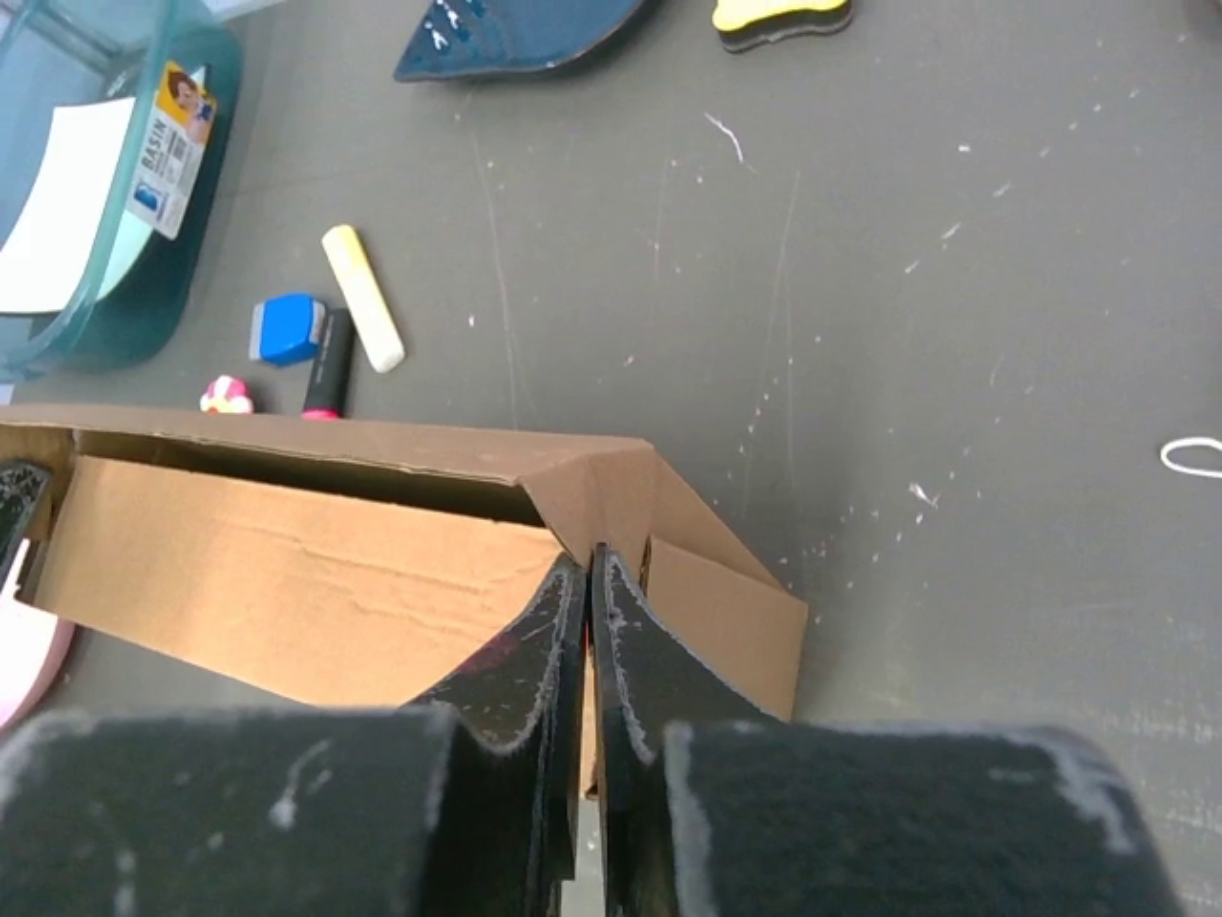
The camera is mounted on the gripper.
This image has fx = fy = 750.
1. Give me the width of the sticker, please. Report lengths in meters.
0.045
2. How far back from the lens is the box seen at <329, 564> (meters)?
0.216
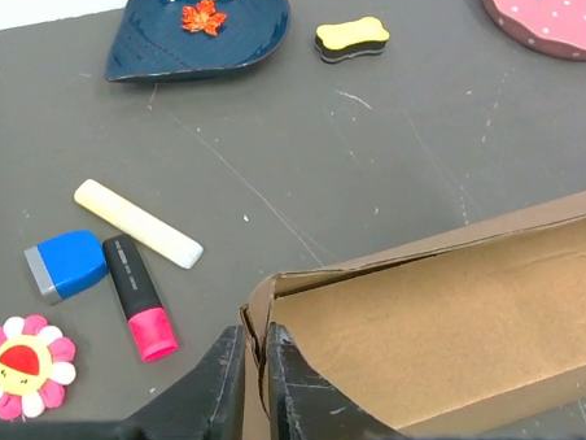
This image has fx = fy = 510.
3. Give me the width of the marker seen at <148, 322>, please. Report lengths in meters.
0.026
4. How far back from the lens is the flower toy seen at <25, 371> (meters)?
0.339
